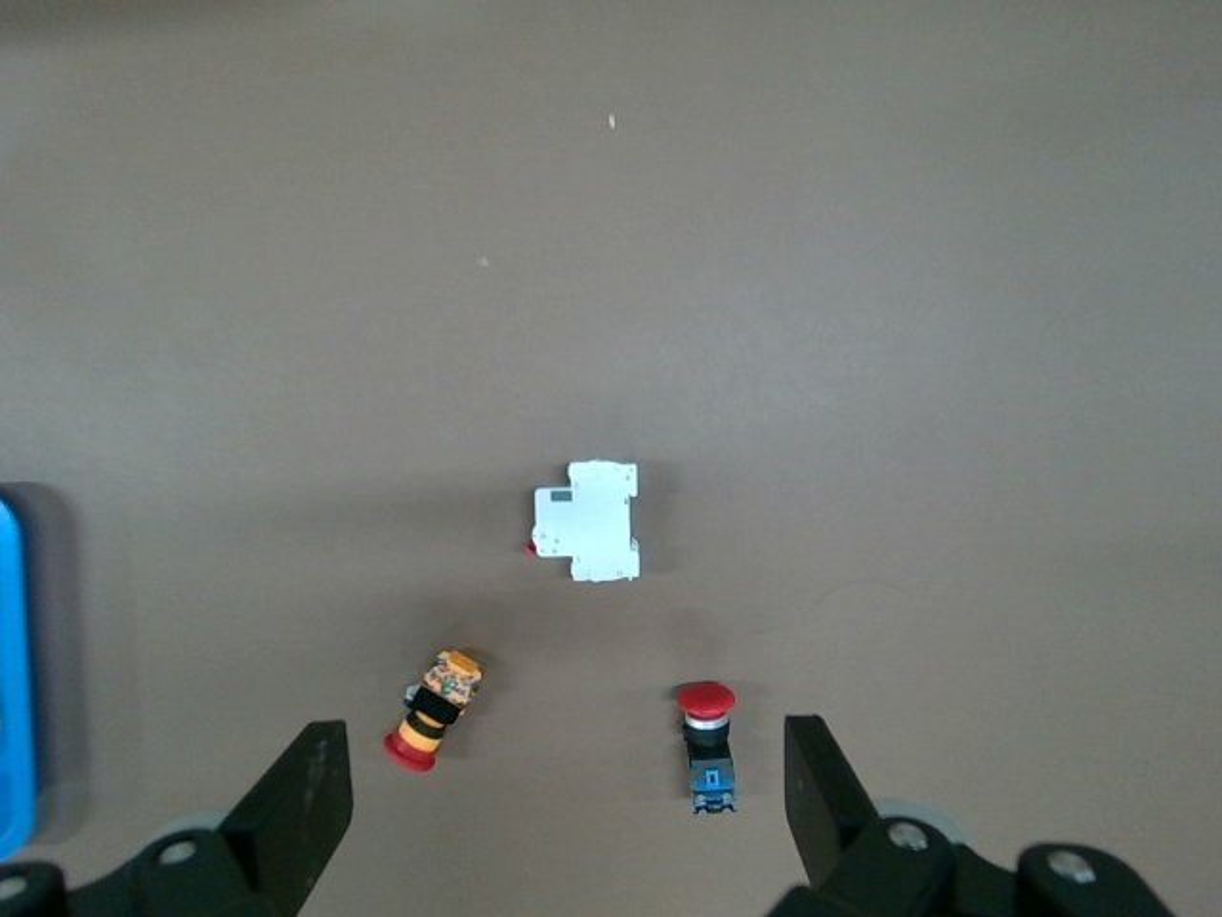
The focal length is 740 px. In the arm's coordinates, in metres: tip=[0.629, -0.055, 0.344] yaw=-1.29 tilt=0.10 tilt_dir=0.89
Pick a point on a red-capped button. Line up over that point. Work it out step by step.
Red-capped button: pixel (711, 742)
Where the gripper would land: (622, 538)
Gap right in the image ≈ 0.057 m
Gap up in the image ≈ -0.135 m
Image right, in the arm's axes = (cos(yaw), sin(yaw)) = (cos(-1.29), sin(-1.29)) = (0.277, -0.961)
Image up, in the arm's axes = (-sin(yaw), cos(yaw)) = (0.961, 0.277)
Move = gap right × image right + gap up × image up = 0.057 × (0.277, -0.961) + (-0.135) × (0.961, 0.277) = (-0.114, -0.092) m
Target = tip + move = (0.629, -0.055) + (-0.114, -0.092) = (0.515, -0.147) m
Distance to move = √((-0.114)² + (-0.092)²) = 0.146 m
Lined up before moving (within 0.02 m)? 0.146 ≥ 0.02, so no
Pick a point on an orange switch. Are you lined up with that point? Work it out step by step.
Orange switch: pixel (434, 705)
Where the gripper would land: (622, 538)
Gap right in the image ≈ -0.127 m
Gap up in the image ≈ -0.113 m
Image right, in the arm's axes = (cos(yaw), sin(yaw)) = (cos(-1.29), sin(-1.29)) = (0.277, -0.961)
Image up, in the arm's axes = (-sin(yaw), cos(yaw)) = (0.961, 0.277)
Move = gap right × image right + gap up × image up = -0.127 × (0.277, -0.961) + (-0.113) × (0.961, 0.277) = (-0.144, 0.091) m
Target = tip + move = (0.629, -0.055) + (-0.144, 0.091) = (0.485, 0.036) m
Distance to move = √((-0.144)² + 0.091²) = 0.170 m
Lined up (within 0.02 m)? 0.170 ≥ 0.02, so no
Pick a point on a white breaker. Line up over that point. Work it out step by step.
White breaker: pixel (590, 522)
Where the gripper would land: (622, 538)
Gap right in the image ≈ -0.020 m
Gap up in the image ≈ 0.010 m
Image right, in the arm's axes = (cos(yaw), sin(yaw)) = (cos(-1.29), sin(-1.29)) = (0.277, -0.961)
Image up, in the arm's axes = (-sin(yaw), cos(yaw)) = (0.961, 0.277)
Move = gap right × image right + gap up × image up = -0.020 × (0.277, -0.961) + 0.010 × (0.961, 0.277) = (0.004, 0.022) m
Target = tip + move = (0.629, -0.055) + (0.004, 0.022) = (0.633, -0.033) m
Distance to move = √(0.004² + 0.022²) = 0.022 m
Lined up before moving (within 0.02 m)? 0.022 ≥ 0.02, so no
